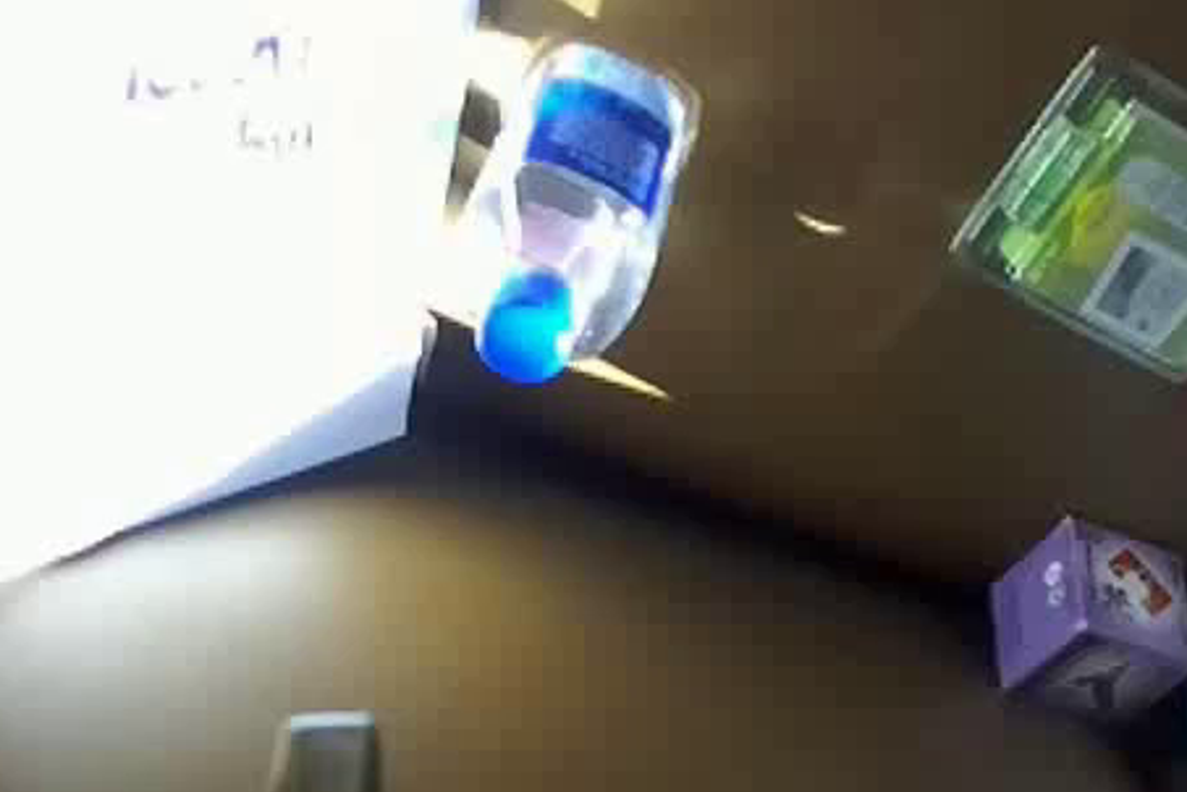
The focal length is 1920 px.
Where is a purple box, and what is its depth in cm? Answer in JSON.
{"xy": [1096, 607], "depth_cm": 83.2}
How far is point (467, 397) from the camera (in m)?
0.827
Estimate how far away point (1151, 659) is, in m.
0.838
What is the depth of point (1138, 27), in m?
0.719
